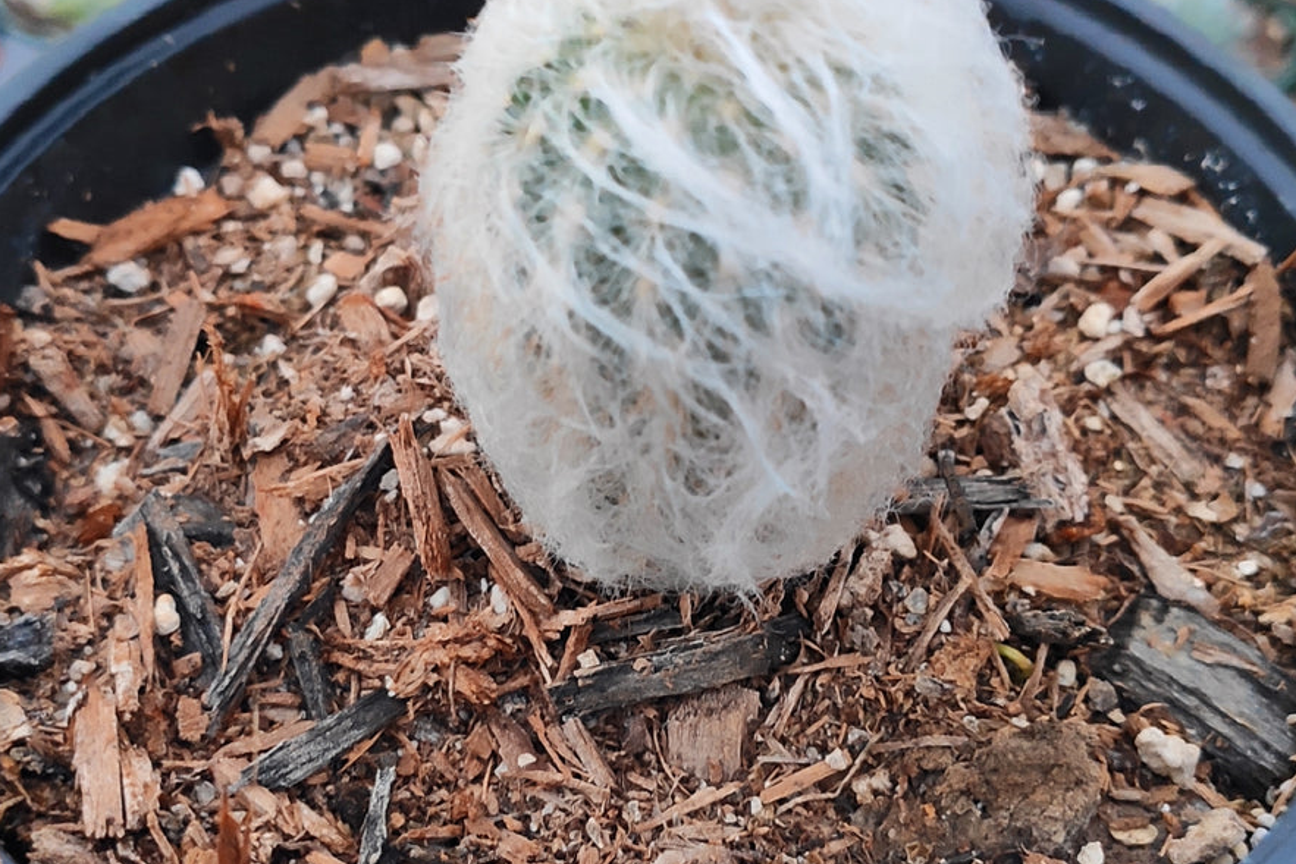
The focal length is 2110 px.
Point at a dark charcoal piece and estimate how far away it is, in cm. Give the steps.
Pixel: (292, 583)
Opposite edges: (207, 731), (383, 439)
Size in pixels = √((383 − 207)² + (731 − 439)²) = 341 px
Actual size ≈ 3.4 cm
Depth = focal length × actual size / size in pixels = 2110 × 3.4 / 341 = 21.0 cm
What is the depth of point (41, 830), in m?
0.195
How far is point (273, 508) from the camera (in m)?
0.213
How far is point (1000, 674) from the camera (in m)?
0.205
